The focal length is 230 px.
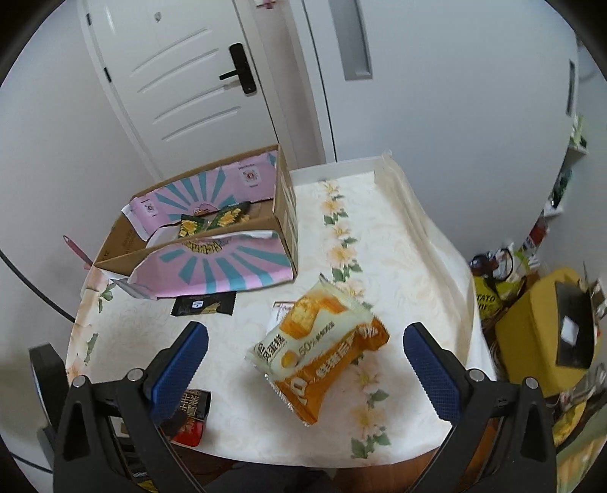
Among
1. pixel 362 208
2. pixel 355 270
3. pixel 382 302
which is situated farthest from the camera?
pixel 362 208

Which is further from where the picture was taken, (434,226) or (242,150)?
(242,150)

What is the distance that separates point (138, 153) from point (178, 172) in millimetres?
301

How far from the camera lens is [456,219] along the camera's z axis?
53.0cm

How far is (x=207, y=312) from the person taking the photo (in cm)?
28.1

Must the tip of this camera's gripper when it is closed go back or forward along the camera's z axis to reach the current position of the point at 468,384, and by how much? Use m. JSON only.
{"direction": "back", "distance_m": 0.074}

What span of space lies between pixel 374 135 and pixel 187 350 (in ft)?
1.352

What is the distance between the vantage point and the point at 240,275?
27.9 cm

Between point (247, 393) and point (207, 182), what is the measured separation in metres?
0.320

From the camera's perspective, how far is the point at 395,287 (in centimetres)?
25.2

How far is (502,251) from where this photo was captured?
0.647m

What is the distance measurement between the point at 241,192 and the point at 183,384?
33.8cm

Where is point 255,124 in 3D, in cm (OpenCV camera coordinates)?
(-24.2, -68.3, 102.4)

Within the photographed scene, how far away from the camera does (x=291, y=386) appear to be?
0.539 ft

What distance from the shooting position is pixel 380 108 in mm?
314

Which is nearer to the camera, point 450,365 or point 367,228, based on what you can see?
point 450,365

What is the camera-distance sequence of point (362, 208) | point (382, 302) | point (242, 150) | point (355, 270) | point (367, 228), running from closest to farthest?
1. point (382, 302)
2. point (355, 270)
3. point (367, 228)
4. point (362, 208)
5. point (242, 150)

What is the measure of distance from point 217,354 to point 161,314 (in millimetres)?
127

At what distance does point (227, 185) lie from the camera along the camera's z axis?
1.170 ft

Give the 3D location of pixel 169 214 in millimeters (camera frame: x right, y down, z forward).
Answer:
(-259, -86, 393)

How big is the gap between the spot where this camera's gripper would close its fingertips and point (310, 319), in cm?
6.9

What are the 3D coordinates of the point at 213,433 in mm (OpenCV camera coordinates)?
(-98, 189, 186)

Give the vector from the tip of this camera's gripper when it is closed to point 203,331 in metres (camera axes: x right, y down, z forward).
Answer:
(-0.049, -0.002, -0.029)

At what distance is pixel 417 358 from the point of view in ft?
0.292

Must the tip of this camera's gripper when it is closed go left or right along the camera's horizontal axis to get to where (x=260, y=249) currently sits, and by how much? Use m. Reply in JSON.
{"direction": "left", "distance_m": 0.047}

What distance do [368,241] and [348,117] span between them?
0.213 m

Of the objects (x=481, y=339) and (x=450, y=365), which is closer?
(x=450, y=365)
